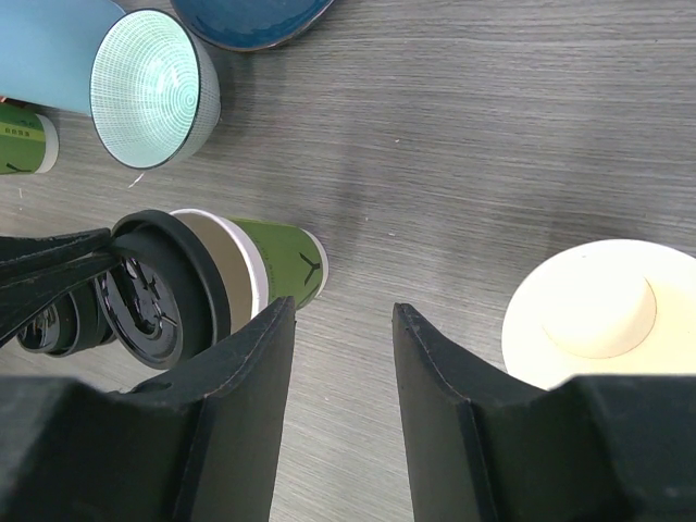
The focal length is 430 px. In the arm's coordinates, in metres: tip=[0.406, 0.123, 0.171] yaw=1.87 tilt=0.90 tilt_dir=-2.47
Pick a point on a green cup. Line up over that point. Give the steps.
Green cup: pixel (27, 133)
Going straight down, the gripper lands at: (439, 275)
Offset right in the picture ≈ -0.392 m
Offset up in the picture ≈ 0.125 m
Picture right, in the arm's axes = (cos(yaw), sin(yaw)) = (cos(1.87), sin(1.87)) = (-0.295, 0.956)
Picture up, in the arm's axes = (-sin(yaw), cos(yaw)) = (-0.956, -0.295)
Move = offset right * picture right + offset up * picture up = -0.392 * (-0.295, 0.956) + 0.125 * (-0.956, -0.295) = (-0.004, -0.412) m
Goal = tip + move = (0.406, 0.123) + (-0.004, -0.412) = (0.402, -0.289) m
Length of the move = sqrt((-0.004)^2 + (-0.412)^2) = 0.412 m
Already lined up (within 0.02 m)? 0.412 >= 0.02, so no
